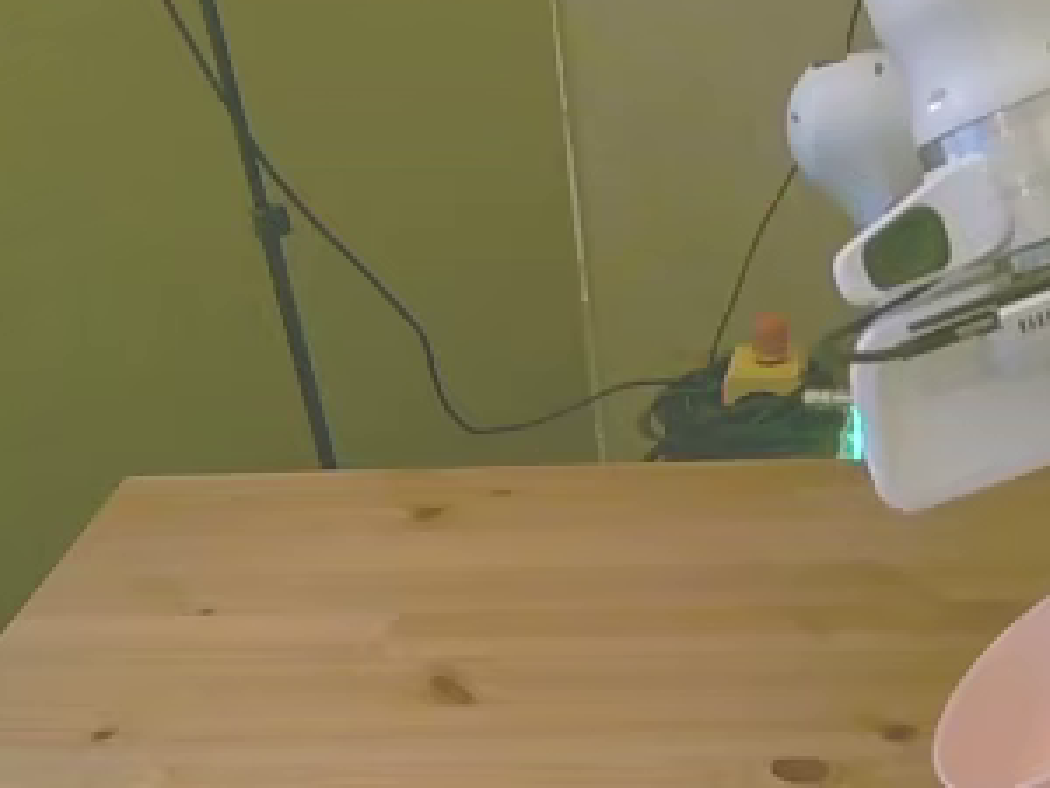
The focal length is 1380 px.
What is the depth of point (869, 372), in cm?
51.0
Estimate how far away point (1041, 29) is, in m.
0.459
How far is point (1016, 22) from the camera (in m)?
0.459
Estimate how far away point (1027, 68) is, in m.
0.461
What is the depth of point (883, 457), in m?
0.521
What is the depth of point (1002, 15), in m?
0.459
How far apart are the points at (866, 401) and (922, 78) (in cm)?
11.4
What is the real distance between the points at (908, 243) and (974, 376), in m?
0.057
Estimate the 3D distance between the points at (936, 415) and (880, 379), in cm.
2.5
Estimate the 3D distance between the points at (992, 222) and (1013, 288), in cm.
3.3
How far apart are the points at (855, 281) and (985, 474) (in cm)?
8.8
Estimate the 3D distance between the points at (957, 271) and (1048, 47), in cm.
7.8
